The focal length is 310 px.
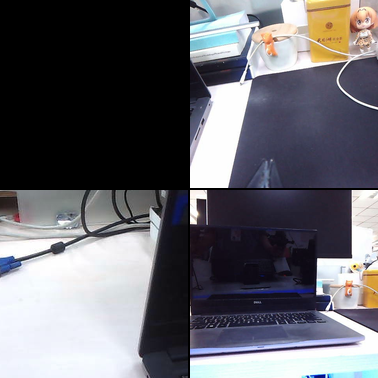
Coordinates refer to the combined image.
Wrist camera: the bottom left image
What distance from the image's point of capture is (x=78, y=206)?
56.8cm

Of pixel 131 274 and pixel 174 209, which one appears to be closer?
pixel 174 209

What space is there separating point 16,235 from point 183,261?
371mm

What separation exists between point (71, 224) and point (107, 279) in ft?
0.59

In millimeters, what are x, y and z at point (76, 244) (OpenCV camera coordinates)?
(-29, -67, 526)

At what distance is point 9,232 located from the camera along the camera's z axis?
1.808 feet

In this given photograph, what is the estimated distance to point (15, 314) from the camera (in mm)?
363

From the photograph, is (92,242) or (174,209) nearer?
(174,209)

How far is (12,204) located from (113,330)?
0.40m

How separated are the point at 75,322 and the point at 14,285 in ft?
0.37

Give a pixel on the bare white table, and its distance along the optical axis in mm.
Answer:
(45, 331), 339 mm

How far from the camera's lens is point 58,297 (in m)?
0.39

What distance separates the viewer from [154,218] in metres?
0.53

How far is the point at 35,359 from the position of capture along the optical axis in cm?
30.5

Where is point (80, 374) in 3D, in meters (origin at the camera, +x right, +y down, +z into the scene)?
(-0.012, 0.084, 0.291)

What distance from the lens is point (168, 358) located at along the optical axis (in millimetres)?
287

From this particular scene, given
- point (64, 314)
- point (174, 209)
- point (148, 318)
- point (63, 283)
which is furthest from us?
point (63, 283)

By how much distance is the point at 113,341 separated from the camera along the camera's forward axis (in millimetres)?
331
